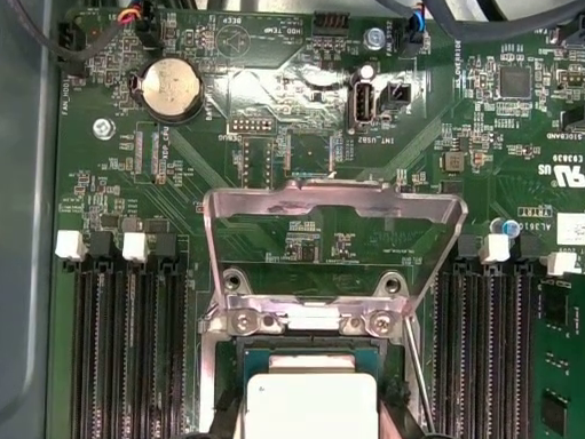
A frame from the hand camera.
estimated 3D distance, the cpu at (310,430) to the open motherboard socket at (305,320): 0.04 meters
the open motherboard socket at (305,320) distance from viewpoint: 0.15 meters
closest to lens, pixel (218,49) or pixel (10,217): Pixel (10,217)
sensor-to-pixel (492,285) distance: 0.16 meters
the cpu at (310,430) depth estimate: 0.15 meters
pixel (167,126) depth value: 0.16 meters
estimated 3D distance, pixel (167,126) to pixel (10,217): 0.06 meters
